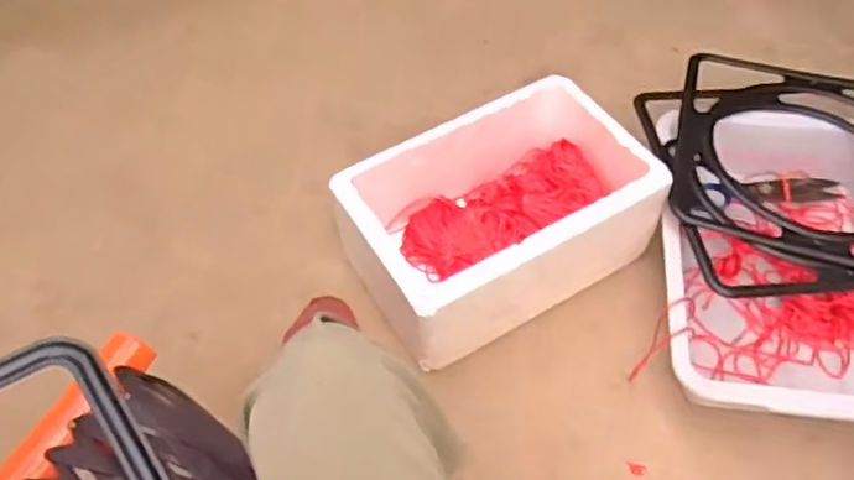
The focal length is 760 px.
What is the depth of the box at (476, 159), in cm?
89.8
